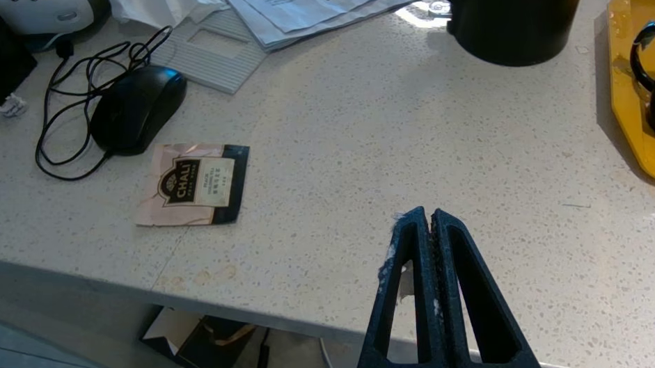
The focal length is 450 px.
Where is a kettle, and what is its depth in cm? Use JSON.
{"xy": [511, 21], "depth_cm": 46.1}
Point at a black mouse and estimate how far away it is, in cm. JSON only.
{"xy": [140, 101], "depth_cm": 45.0}
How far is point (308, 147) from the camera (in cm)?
44.8
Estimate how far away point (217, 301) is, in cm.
37.2
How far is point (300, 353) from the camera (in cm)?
128.1
